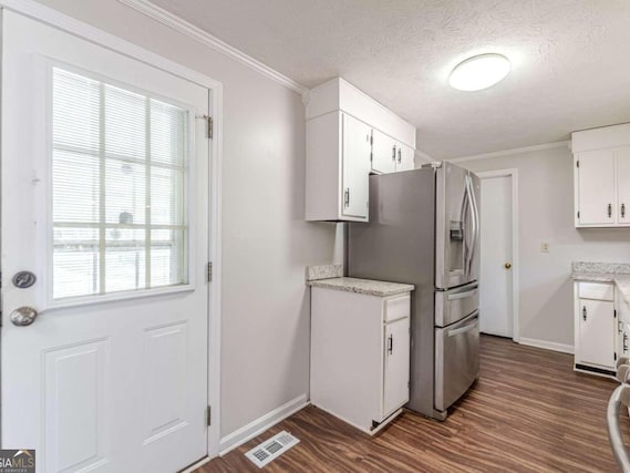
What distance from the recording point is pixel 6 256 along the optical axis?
3.74 ft

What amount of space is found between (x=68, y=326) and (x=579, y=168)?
4.32 m

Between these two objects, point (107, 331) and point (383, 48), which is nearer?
point (107, 331)

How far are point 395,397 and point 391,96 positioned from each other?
2228mm

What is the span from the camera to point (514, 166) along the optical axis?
3731 millimetres

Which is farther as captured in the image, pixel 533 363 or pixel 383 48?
pixel 533 363

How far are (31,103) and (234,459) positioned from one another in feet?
6.44

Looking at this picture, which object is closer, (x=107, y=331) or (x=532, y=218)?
(x=107, y=331)

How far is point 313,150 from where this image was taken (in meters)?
2.29

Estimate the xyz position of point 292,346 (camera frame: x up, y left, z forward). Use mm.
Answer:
(-808, 161, 2227)

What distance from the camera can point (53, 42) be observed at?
1.22 metres

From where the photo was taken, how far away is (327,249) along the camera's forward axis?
250 cm

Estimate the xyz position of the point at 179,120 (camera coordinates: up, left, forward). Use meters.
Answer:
(0.63, 0.73, 1.64)

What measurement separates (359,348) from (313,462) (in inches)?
27.0

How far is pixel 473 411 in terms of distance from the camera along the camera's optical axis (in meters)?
2.20

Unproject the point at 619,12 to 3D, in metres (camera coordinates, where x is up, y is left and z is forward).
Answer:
(1.10, -1.50, 1.47)

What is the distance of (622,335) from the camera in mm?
2327

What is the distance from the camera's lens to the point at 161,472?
1.54 meters

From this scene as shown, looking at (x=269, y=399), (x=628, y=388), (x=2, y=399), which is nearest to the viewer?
(x=628, y=388)

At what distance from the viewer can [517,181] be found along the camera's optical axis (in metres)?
3.70

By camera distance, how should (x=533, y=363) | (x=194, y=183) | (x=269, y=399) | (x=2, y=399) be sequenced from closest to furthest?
(x=2, y=399) < (x=194, y=183) < (x=269, y=399) < (x=533, y=363)

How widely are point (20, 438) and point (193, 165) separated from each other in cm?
134

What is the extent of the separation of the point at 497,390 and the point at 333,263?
173 centimetres
